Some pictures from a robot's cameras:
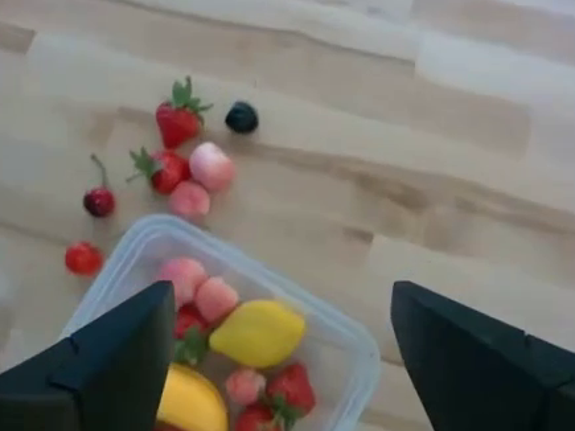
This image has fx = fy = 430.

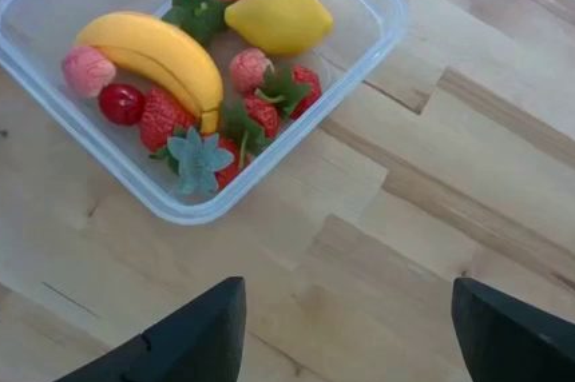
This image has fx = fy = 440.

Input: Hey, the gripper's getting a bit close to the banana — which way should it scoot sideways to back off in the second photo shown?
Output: Right
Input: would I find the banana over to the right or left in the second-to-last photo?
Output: Left
